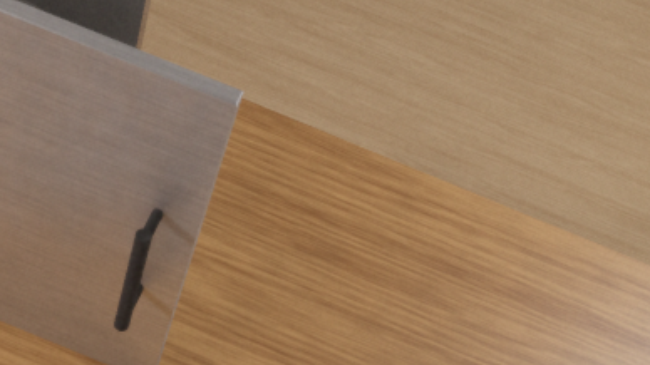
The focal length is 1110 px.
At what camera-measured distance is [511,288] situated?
1.054 metres

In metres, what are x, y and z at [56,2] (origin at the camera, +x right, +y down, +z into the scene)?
(-0.236, -0.158, 0.976)

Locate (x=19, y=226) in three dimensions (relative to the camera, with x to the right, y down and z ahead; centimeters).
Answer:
(-21.8, 3.1, 78.2)

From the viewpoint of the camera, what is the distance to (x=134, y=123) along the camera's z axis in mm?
681

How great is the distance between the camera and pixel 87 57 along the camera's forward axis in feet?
2.148

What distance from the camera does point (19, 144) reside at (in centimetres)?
72.3

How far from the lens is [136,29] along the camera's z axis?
909 millimetres

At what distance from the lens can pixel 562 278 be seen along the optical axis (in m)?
1.081

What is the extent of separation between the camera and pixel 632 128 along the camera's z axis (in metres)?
2.326

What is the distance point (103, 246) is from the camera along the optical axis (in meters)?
0.772

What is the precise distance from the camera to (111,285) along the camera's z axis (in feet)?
2.626
